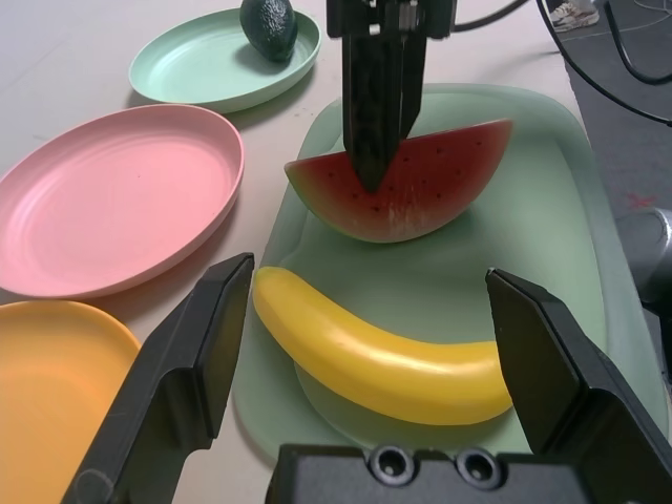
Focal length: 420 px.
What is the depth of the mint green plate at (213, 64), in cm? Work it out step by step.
Real size ≈ 19.7 cm
Endpoints: (131, 85), (322, 38)
Size in pixels = √((322 - 131)² + (85 - 38)²) = 197 px
Depth = focal length · real size / size in pixels = 420 · 19.7 / 197 = 42.0 cm
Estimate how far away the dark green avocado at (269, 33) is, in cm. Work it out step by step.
Real size ≈ 5.3 cm
Endpoints: (245, 33), (296, 33)
Size in pixels = 296 - 245 = 51 px
Depth = focal length · real size / size in pixels = 420 · 5.3 / 51 = 43.6 cm
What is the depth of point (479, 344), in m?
0.192
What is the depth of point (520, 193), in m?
0.281
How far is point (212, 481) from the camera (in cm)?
19.8
